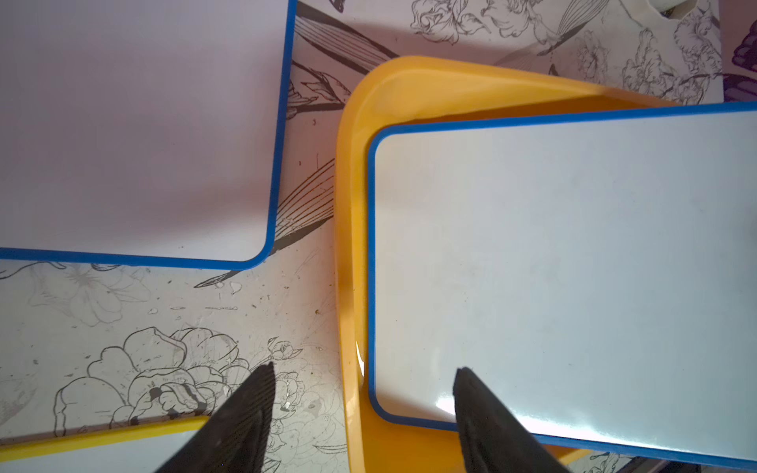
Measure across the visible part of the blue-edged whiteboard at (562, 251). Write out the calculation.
Real size ≈ 20.6 cm
Edge pixels: (562, 116), (562, 445)
Size in the image = 445 − 116 = 329 px
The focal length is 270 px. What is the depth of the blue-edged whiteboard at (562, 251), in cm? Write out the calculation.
Depth = focal length × real size / size in the image = 270 × 20.6 / 329 = 16.9 cm
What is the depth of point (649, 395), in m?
0.171
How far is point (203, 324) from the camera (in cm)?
17.4
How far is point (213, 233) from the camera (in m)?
0.173
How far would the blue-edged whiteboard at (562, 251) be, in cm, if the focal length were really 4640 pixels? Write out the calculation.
Depth = focal length × real size / size in the image = 4640 × 20.6 / 329 = 290.5 cm
